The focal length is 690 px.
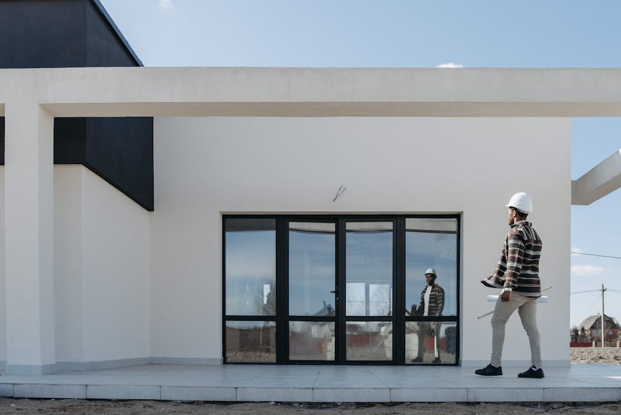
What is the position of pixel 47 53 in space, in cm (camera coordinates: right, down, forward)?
(-265, -155, 698)

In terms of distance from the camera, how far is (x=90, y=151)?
6873 millimetres

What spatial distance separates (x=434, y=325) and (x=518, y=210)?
9.97 ft

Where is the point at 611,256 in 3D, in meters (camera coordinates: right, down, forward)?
(12.34, 2.02, 28.18)

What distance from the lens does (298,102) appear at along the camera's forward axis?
6365mm

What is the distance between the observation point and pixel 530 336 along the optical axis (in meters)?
6.34

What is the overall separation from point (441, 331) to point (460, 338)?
25cm

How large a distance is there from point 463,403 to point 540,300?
5.25ft

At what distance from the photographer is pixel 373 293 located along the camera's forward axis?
8895 mm

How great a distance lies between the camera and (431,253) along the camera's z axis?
8.93m

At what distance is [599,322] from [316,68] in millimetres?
38564

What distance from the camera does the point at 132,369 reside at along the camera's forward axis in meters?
7.47

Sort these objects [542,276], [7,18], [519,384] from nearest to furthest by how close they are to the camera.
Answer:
[519,384] < [7,18] < [542,276]

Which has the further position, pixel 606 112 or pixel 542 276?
pixel 542 276

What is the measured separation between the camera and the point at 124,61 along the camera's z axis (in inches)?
328

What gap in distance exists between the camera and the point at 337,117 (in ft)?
29.4

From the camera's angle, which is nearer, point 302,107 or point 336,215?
point 302,107

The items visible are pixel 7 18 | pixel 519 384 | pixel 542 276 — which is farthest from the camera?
pixel 542 276

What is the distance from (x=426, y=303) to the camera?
349 inches

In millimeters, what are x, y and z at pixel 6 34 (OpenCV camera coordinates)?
(-3105, -1761, 7057)

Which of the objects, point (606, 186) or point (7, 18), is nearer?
point (7, 18)

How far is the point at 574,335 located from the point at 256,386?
35819 millimetres

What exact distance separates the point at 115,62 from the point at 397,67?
3.40 m
